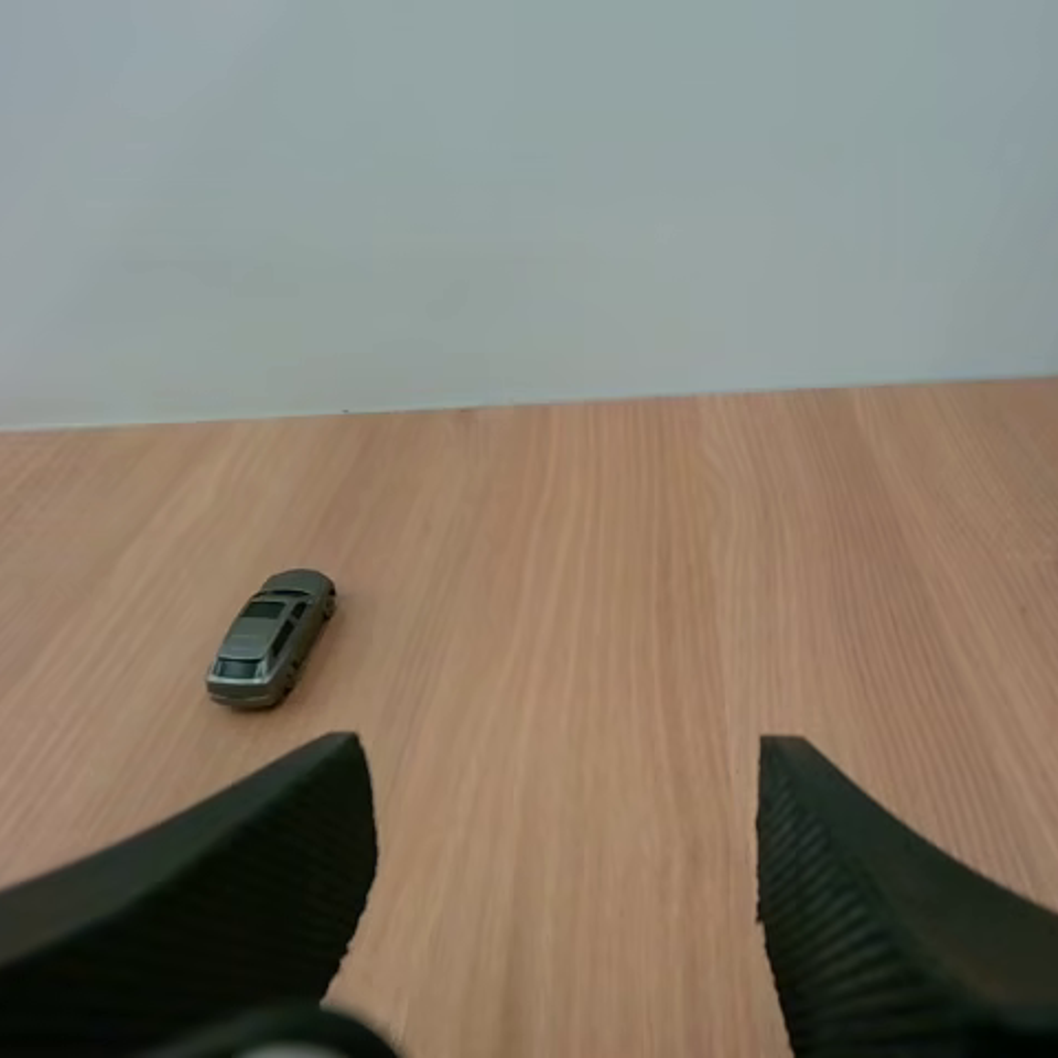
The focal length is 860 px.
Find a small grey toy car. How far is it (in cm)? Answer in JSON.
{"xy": [261, 660], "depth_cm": 29.6}
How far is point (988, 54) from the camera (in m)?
0.39
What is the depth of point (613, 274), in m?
0.45
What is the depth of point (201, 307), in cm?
45.5
